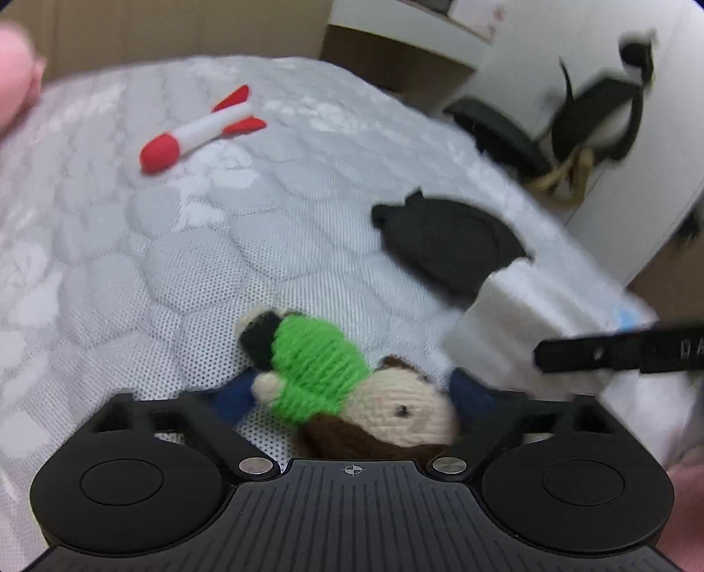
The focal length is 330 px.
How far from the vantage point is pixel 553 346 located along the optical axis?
5.90 inches

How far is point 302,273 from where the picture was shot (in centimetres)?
23.3

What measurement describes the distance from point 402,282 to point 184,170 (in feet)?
0.733

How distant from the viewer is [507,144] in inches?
31.95

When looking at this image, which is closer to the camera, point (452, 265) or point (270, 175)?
point (452, 265)

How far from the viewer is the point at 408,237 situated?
266 millimetres

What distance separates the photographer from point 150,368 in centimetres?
15.5

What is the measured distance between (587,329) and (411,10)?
1204mm

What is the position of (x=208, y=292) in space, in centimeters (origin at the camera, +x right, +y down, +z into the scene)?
(-9.3, 0.1, 19.9)

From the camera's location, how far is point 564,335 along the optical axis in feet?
0.500

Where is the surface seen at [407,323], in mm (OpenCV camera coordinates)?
(38, 23, 230)

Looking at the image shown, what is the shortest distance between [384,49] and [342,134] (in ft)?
4.963

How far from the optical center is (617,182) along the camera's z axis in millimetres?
933

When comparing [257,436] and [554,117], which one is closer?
[257,436]

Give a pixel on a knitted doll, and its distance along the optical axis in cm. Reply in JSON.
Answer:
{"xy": [352, 392], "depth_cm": 12.6}

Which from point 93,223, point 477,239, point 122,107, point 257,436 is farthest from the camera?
point 122,107

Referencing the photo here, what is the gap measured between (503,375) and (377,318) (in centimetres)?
9.3

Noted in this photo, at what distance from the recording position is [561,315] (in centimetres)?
16.2
